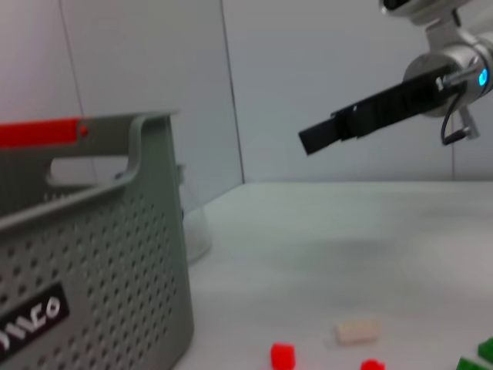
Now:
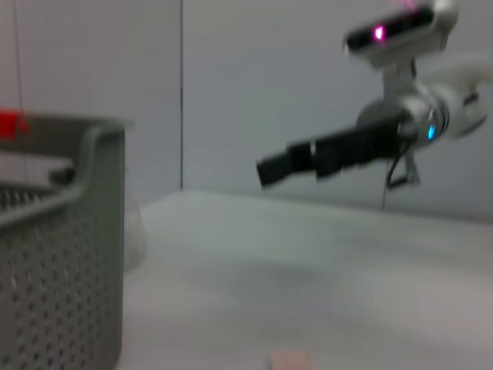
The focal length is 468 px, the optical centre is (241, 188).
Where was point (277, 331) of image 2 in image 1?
[345, 301]
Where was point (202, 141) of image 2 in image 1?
[257, 133]
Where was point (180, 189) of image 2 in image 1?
[242, 183]
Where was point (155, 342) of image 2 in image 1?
[226, 320]
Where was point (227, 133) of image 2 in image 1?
[281, 122]
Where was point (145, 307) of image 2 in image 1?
[214, 290]
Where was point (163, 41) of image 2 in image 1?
[208, 40]
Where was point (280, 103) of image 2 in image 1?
[330, 84]
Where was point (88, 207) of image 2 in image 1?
[144, 191]
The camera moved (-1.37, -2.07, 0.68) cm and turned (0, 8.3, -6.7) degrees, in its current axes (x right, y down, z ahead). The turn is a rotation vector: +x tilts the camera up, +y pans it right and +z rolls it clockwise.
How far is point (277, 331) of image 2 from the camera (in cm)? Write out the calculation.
Same point in image 1: (345, 301)
Lens distortion: small
Without the rotation = (345, 301) rotated by (0, -8.3, 6.7) degrees = (262, 306)
Shift in y = 306 - 331 = -25 px
Pixels from centre = 306 - 188 = 118 px
Depth = (focal length · move down - pixels from centre · move ahead) / shift = (468 · (-2.07) - 118 · 0.68) / (-25) = (-968.76 - 80.24) / (-25) = -1049 / (-25) = 42.0 cm
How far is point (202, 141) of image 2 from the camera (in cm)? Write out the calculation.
Same point in image 1: (257, 133)
Lens distortion: small
Without the rotation = (257, 133) rotated by (0, -8.3, 6.7) degrees = (196, 131)
Shift in y = 131 - 141 = -10 px
Pixels from centre = 131 - 188 = -57 px
Depth = (focal length · move down - pixels from centre · move ahead) / shift = (468 · (-2.07) - (-57) · 0.68) / (-10) = (-968.76 - (-38.76)) / (-10) = -930 / (-10) = 93.0 cm
